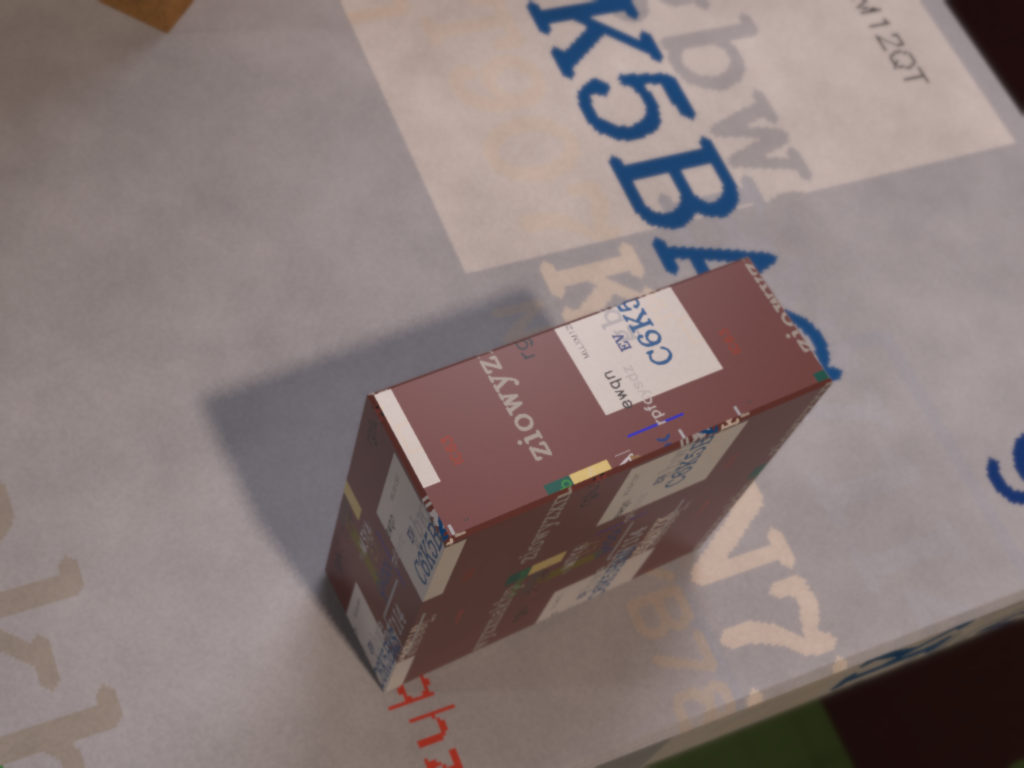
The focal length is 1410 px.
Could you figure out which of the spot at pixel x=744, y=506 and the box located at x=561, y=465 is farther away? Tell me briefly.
I'd go with the spot at pixel x=744, y=506.
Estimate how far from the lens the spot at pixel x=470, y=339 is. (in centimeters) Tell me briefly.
I'd estimate 32.6 centimetres.
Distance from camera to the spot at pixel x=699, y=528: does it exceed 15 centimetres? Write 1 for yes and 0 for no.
1
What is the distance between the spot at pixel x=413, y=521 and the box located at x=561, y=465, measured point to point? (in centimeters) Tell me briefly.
The distance is about 2.5 centimetres.
